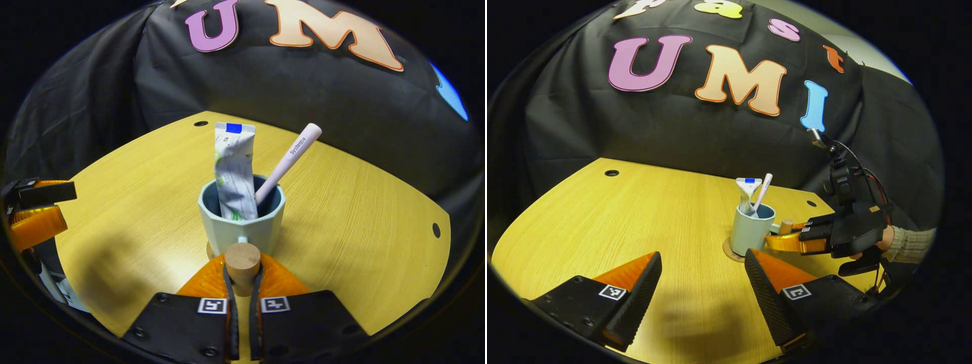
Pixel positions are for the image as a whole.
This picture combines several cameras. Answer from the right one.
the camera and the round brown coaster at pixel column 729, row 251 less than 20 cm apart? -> nope
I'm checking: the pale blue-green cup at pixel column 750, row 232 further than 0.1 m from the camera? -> yep
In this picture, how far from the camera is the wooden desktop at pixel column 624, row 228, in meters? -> 0.274 m.
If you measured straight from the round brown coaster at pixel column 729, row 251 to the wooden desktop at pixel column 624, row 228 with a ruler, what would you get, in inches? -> 9.1 in or so.
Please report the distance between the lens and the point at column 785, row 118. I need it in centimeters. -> Approximately 61.0 cm.
